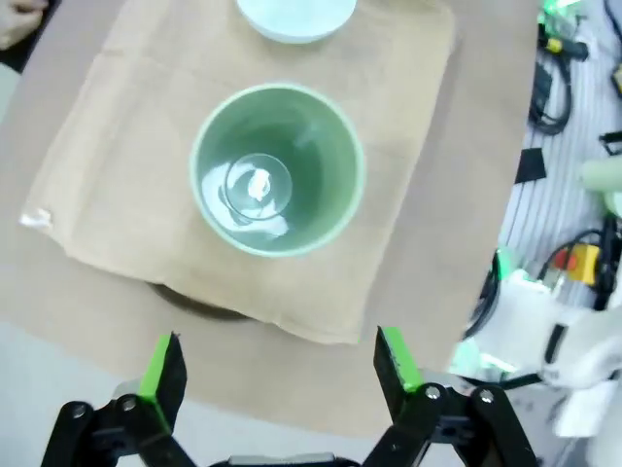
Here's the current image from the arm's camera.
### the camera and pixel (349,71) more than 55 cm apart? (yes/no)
no

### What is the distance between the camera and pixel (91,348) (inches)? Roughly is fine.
Estimated at 12 in.

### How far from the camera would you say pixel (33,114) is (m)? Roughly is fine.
Depth: 0.28 m.

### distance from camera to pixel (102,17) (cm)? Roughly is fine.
28 cm or so.

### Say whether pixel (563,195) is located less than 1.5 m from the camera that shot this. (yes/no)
yes

